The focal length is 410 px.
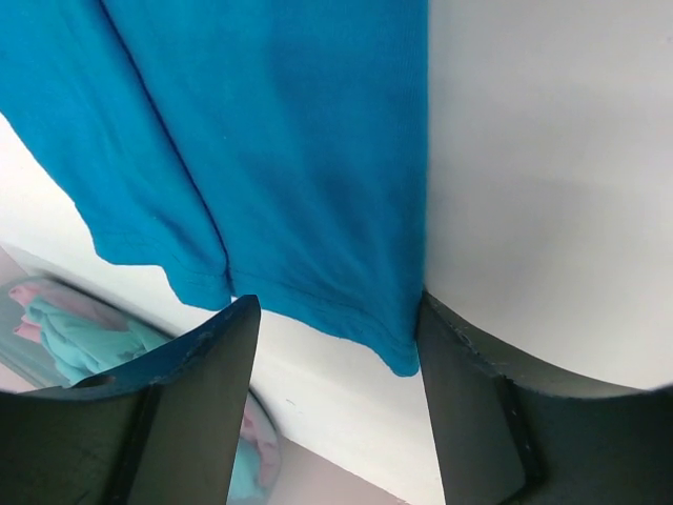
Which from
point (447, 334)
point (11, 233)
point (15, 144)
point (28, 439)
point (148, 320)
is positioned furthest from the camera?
point (11, 233)

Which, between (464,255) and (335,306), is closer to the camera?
(464,255)

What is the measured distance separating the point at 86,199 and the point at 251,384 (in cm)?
18.5

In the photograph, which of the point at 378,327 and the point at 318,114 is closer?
the point at 318,114

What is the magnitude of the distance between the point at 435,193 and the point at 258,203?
6.6 centimetres

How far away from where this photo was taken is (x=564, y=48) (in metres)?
0.08

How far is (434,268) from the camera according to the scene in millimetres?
136

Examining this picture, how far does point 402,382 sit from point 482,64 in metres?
0.15

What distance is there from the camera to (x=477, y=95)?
92 mm

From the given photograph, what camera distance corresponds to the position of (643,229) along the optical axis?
0.310 ft

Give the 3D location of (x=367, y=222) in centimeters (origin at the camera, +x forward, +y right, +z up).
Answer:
(12.9, 0.9, 1.0)

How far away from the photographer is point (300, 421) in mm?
331

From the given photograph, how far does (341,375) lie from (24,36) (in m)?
0.20

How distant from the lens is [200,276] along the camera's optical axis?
188 millimetres

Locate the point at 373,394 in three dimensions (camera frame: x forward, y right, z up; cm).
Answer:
(22.5, 1.8, -7.6)

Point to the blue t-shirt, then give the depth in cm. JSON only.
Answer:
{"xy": [273, 147], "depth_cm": 12.8}

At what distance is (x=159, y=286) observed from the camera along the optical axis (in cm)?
27.5

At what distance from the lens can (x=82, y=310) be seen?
35.7 centimetres
